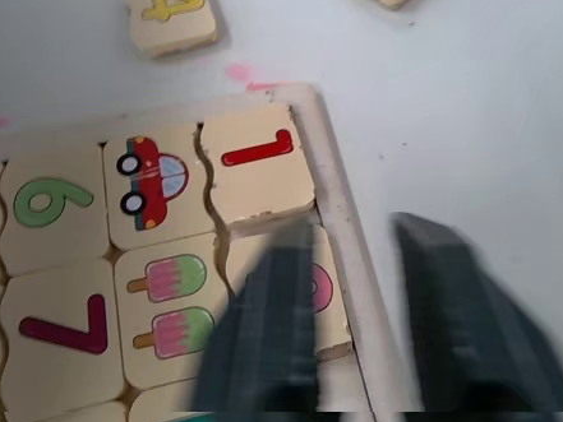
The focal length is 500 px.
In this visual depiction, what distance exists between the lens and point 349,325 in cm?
12.6

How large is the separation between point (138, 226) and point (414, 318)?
0.082 m

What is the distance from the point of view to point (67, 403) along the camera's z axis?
0.390ft

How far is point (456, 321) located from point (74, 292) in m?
0.097

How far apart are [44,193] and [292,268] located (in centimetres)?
9.0

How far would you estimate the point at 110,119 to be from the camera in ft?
0.500

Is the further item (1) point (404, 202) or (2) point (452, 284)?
(1) point (404, 202)

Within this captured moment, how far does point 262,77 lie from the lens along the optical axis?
0.159 m

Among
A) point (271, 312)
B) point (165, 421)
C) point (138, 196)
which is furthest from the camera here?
point (138, 196)

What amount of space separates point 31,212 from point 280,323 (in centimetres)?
9.6

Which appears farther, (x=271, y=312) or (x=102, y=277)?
(x=102, y=277)

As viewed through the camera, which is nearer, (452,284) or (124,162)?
(452,284)

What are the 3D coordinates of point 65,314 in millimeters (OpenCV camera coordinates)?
(-54, 26, 127)

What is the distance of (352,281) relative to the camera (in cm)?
13.0

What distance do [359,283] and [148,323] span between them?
5.4 centimetres

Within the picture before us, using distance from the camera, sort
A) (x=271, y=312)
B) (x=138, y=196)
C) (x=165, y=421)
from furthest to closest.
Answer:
(x=138, y=196)
(x=165, y=421)
(x=271, y=312)

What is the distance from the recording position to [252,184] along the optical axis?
0.450 ft

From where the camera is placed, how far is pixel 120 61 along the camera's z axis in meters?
0.162

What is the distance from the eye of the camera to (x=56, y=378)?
0.397ft

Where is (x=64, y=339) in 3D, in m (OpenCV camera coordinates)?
(-0.053, 0.031, 0.124)

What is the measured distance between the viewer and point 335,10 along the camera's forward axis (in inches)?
6.59

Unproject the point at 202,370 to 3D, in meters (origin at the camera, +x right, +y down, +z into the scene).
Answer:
(-0.011, 0.022, 0.069)

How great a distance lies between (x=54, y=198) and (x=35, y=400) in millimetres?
52
